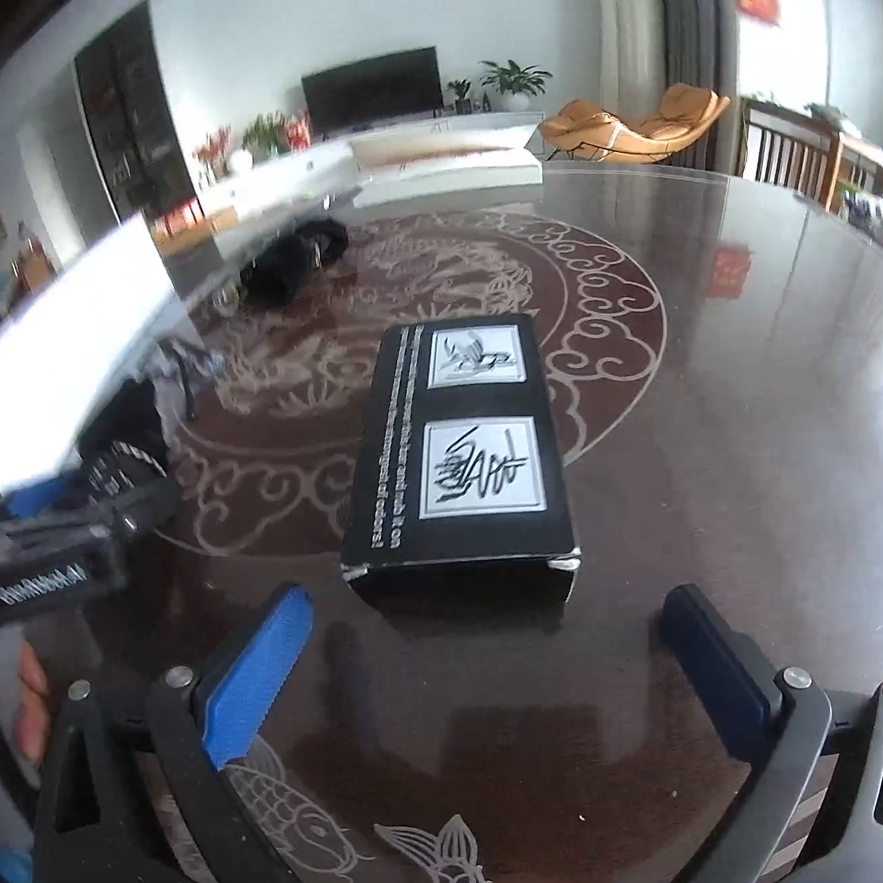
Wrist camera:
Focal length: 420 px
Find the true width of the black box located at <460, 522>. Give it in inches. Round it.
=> about 2 in
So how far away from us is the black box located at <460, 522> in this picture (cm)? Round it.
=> about 10 cm
